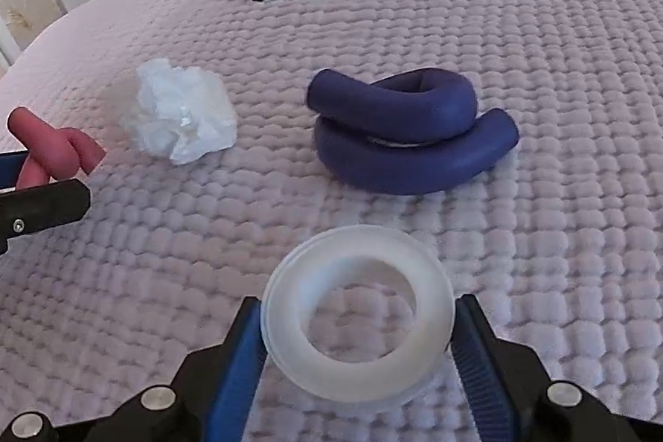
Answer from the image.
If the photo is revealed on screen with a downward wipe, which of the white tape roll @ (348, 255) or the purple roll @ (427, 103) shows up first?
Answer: The purple roll.
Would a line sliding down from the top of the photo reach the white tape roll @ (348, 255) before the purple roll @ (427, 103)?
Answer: No.
